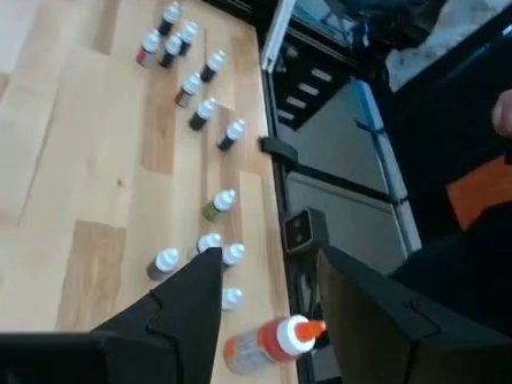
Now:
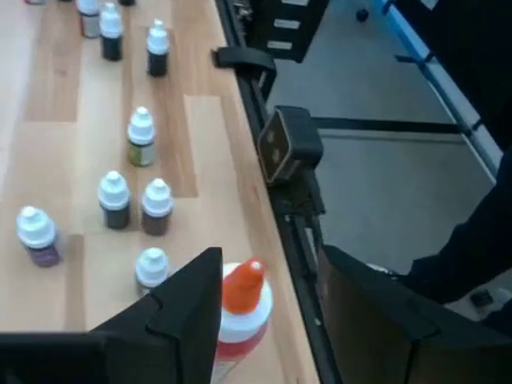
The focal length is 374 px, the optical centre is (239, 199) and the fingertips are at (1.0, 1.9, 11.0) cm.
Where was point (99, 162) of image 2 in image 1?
[186, 211]
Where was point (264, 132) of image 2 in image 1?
[291, 218]
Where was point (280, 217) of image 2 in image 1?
[289, 276]
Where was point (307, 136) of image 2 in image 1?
[322, 233]
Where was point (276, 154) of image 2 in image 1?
[299, 237]
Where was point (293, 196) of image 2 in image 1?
[303, 266]
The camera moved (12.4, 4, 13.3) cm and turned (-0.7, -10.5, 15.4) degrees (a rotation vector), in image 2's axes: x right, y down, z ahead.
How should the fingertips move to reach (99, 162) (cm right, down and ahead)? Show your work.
Match in image 1: (186, 211)
Lens distortion: small
Corrected for the turn = (186, 211) rotated by (0.7, 10.5, -15.4) degrees = (259, 211)
Parallax in x = 259 - 99 = 160 px
Pixels from centre = 259 - 239 = 20 px
Depth = (focal length * move right - pixels from centre * move ahead) / parallax = (374 * 12.4 - 20 * 13.3) / 160 = (4637.6 - 266) / 160 = 4371.6 / 160 = 27.3 cm
Right of the camera = (x - centre x) * depth / focal length = (99 - 239) * 27.3 / 374 = -10.2 cm
Down from the camera = (y - centre y) * depth / focal length = (162 - 199) * 27.3 / 374 = -2.7 cm
Offset = (right, down, depth) - fingertips = (-10.2, -2.7, 27.3) - (1.0, 1.9, 11.0) = (-11.2, -4.6, 16.3) cm
Between the fingers? no
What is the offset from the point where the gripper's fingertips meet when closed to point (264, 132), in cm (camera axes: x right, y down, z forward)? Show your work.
Match in image 1: (291, 218)
Lens distortion: small
Corrected for the turn = (291, 218) rotated by (0.7, 10.5, -15.4) degrees = (365, 190)
Parallax in x = 365 - 264 = 101 px
Pixels from centre = 365 - 239 = 126 px
Depth = (focal length * move right - pixels from centre * move ahead) / parallax = (374 * 12.4 - 126 * 13.3) / 101 = (4637.6 - 1675.8) / 101 = 2961.8 / 101 = 29.3 cm
Right of the camera = (x - centre x) * depth / focal length = (264 - 239) * 29.3 / 374 = 2.0 cm
Down from the camera = (y - centre y) * depth / focal length = (132 - 199) * 29.3 / 374 = -5.2 cm
Offset = (right, down, depth) - fingertips = (2.0, -5.2, 29.3) - (1.0, 1.9, 11.0) = (1.0, -7.1, 18.3) cm
Between the fingers? no
